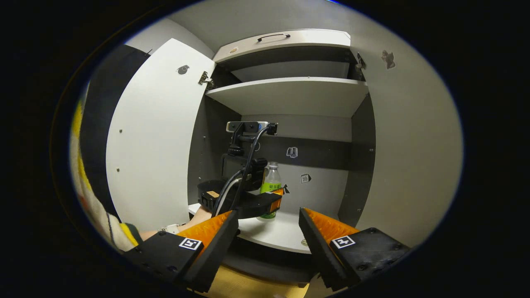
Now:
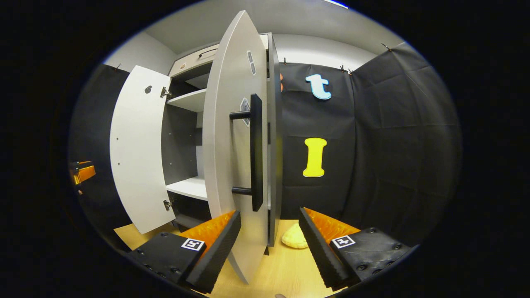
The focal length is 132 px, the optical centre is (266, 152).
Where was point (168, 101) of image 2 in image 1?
[208, 91]
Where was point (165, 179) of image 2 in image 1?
[188, 197]
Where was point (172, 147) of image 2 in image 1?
[205, 156]
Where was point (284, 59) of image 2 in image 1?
hidden
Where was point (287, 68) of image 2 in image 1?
hidden
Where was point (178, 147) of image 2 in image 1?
[213, 157]
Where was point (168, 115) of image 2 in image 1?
[205, 110]
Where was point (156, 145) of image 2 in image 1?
[181, 150]
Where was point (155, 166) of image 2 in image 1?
[176, 180]
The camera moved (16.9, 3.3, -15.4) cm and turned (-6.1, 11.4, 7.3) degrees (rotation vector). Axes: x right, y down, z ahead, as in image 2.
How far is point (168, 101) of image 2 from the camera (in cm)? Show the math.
Same point in image 1: (208, 91)
Lens distortion: too large to triangulate
Depth by eye ≈ 46.7 cm
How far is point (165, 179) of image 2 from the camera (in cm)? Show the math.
Same point in image 1: (188, 197)
Lens distortion: too large to triangulate
Depth by eye ≈ 47.6 cm
